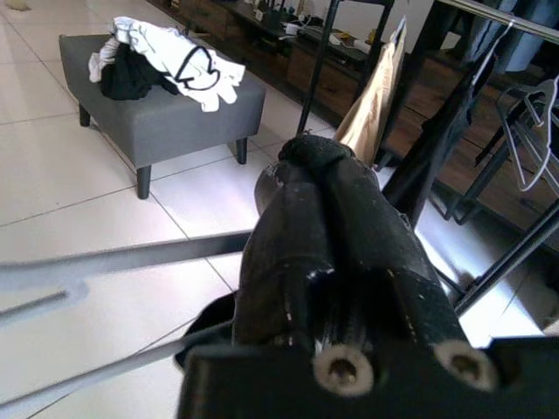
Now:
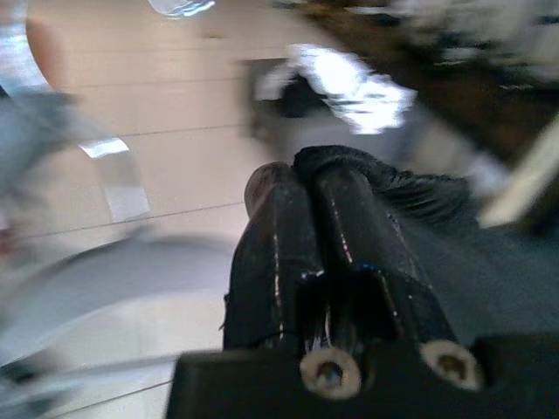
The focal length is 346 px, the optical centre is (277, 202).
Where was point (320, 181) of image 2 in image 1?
on the gripper
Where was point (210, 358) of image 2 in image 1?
on the gripper
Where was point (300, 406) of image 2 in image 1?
on the gripper
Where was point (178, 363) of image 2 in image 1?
on the gripper
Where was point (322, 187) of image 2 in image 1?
on the gripper
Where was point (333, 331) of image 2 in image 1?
on the gripper
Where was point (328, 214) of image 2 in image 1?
on the gripper
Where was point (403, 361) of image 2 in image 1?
on the gripper
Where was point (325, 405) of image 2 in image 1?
on the gripper
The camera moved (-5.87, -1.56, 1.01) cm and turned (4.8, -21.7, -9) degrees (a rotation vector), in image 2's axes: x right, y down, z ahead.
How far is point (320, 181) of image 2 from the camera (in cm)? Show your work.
In image 1: it moves with the camera, so can't triangulate
Depth by eye: about 7.8 cm
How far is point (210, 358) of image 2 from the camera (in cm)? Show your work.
In image 1: it moves with the camera, so can't triangulate
Depth by eye: about 5.9 cm
